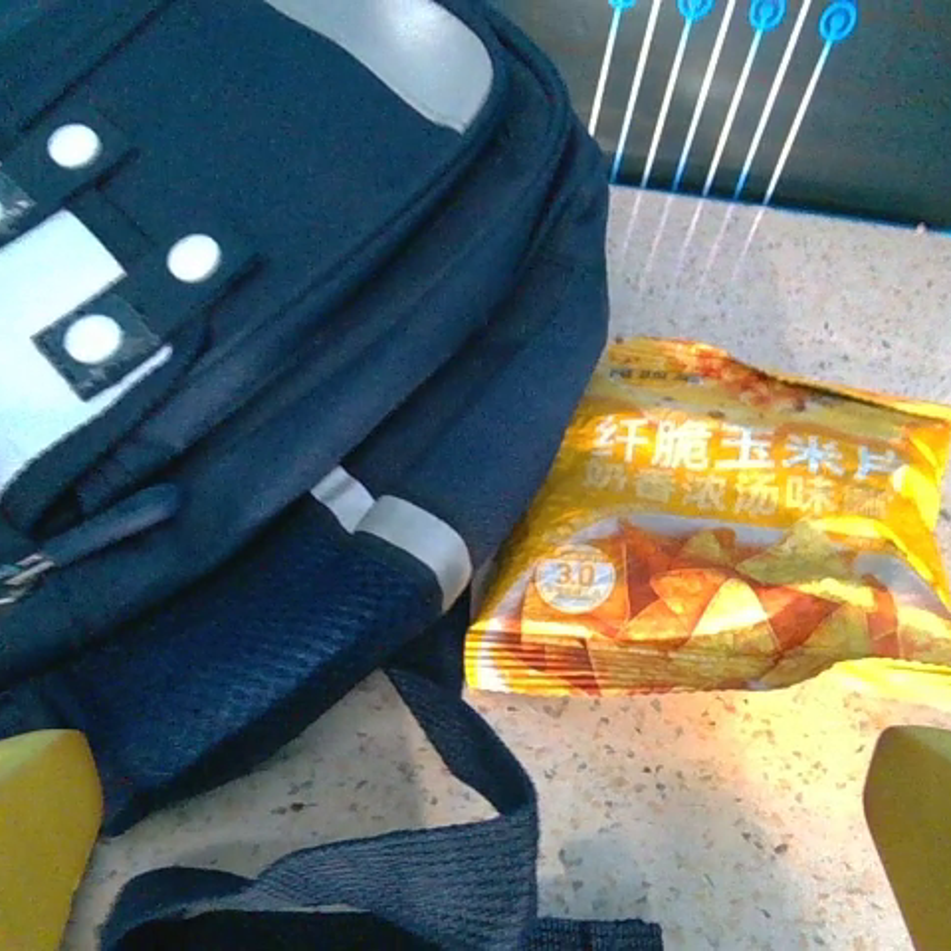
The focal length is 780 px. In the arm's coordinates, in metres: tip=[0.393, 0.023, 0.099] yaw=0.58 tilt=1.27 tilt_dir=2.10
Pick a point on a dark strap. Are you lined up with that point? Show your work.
Dark strap: at (426, 872)
Going straight down, the gripper lands at: (443, 900)
Error right in the image ~ -0.003 m
Error up in the image ~ 0.004 m
Image right, in the arm's axes = (cos(yaw), sin(yaw)) = (cos(0.58), sin(0.58)) = (0.836, 0.548)
Image up, in the arm's axes = (-sin(yaw), cos(yaw)) = (-0.548, 0.836)
Move = error right * image right + error up * image up = -0.003 * (0.836, 0.548) + 0.004 * (-0.548, 0.836) = (-0.005, 0.002) m
Target = tip + move = (0.393, 0.023) + (-0.005, 0.002) = (0.388, 0.025) m
Length of the move = sqrt((-0.005)**2 + 0.002**2) = 0.005 m
Lined up (within 0.02 m)? 0.005 < 0.02, so yes
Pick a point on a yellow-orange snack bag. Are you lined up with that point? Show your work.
Yellow-orange snack bag: at (734, 545)
Going straight down, the gripper lands at: (443, 900)
Error right in the image ~ 0.078 m
Error up in the image ~ 0.096 m
Image right, in the arm's axes = (cos(yaw), sin(yaw)) = (cos(0.58), sin(0.58)) = (0.836, 0.548)
Image up, in the arm's axes = (-sin(yaw), cos(yaw)) = (-0.548, 0.836)
Move = error right * image right + error up * image up = 0.078 * (0.836, 0.548) + 0.096 * (-0.548, 0.836) = (0.013, 0.123) m
Target = tip + move = (0.393, 0.023) + (0.013, 0.123) = (0.406, 0.146) m
Length of the move = sqrt(0.013**2 + 0.123**2) = 0.124 m
Lined up (within 0.02 m)? 0.124 >= 0.02, so no
